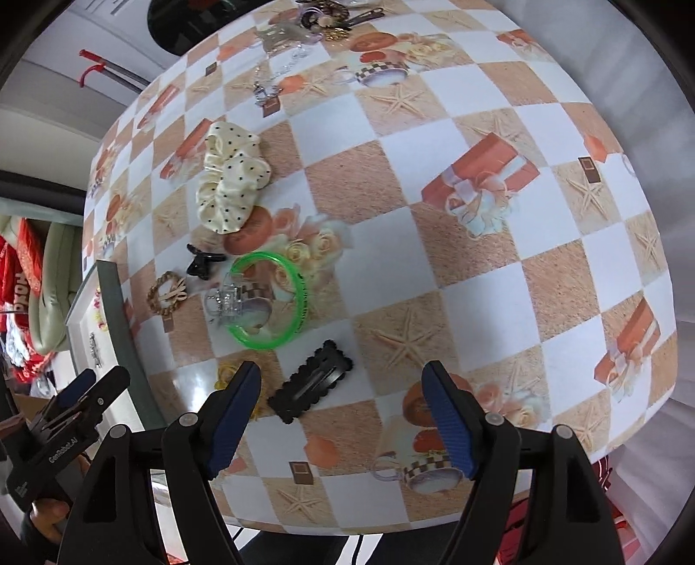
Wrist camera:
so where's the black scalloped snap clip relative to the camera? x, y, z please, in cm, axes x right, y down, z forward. (-2.3, 6.8, 19.6)
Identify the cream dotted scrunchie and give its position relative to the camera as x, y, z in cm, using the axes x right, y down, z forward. (-8.5, -8.4, 18.1)
